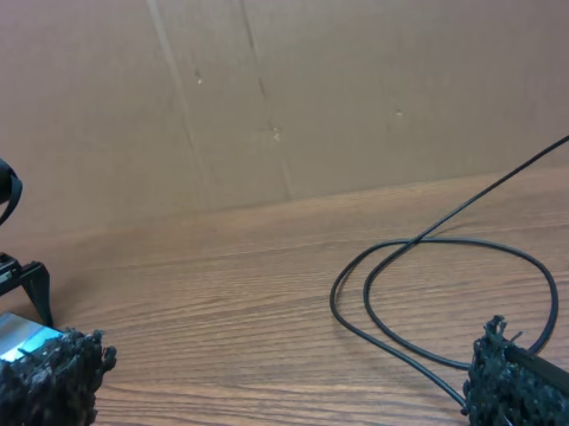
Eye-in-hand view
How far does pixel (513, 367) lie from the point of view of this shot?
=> It's about 7.8 centimeters away.
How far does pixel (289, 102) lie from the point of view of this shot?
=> It's about 59.1 centimeters away.
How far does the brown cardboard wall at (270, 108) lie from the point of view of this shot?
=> It's about 60.2 centimeters away.
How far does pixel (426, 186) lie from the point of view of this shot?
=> It's about 58.0 centimeters away.
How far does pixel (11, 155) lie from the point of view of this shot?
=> It's about 75.0 centimeters away.
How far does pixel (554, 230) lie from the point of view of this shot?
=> It's about 41.0 centimeters away.
